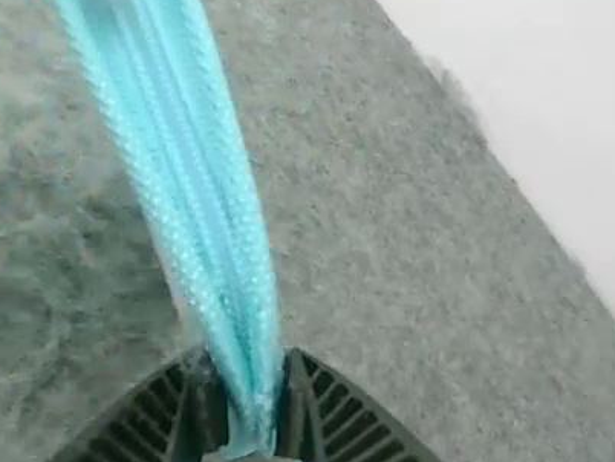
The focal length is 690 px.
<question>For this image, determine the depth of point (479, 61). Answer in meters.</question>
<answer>0.501 m</answer>
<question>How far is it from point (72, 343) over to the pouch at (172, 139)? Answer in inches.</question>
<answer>7.3 in</answer>
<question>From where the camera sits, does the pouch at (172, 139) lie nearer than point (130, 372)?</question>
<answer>yes</answer>
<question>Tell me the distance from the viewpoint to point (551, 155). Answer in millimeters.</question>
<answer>491 mm</answer>
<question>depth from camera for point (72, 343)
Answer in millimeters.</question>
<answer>272 mm</answer>
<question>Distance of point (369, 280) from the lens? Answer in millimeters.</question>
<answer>368 mm</answer>
